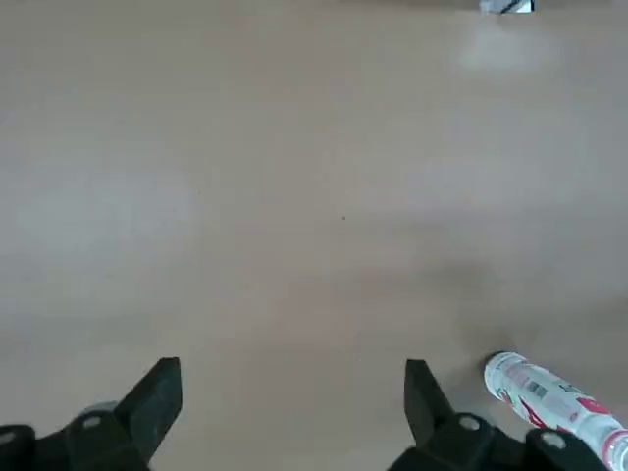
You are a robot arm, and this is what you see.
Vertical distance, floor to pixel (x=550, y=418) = 0.122 metres
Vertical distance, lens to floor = 0.490 metres
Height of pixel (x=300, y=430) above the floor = 0.000 metres
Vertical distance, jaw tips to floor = 0.338 metres
